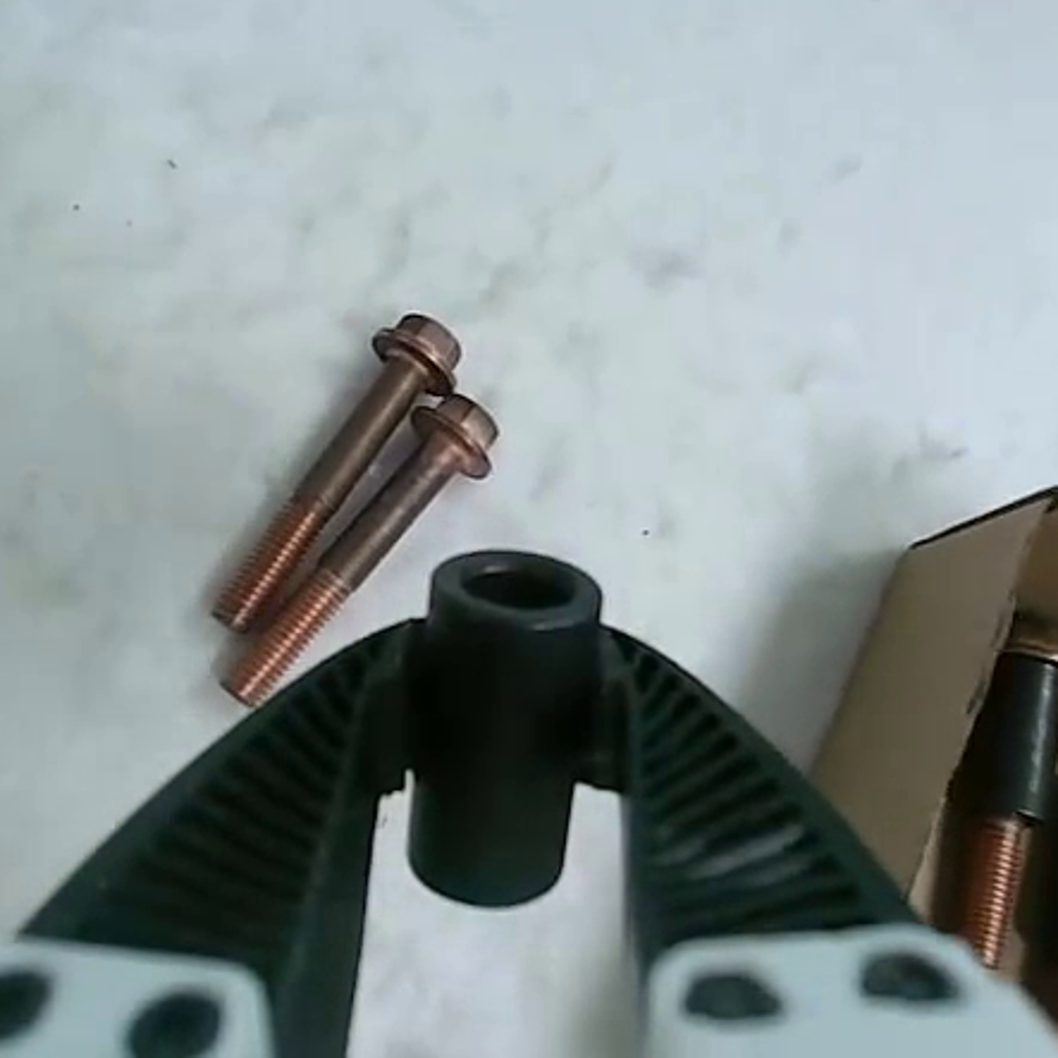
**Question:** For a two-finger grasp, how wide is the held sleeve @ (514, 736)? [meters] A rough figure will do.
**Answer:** 0.02 m

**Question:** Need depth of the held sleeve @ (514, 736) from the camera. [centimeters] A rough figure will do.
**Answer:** 12 cm

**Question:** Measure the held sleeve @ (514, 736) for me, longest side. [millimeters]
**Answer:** 42 mm

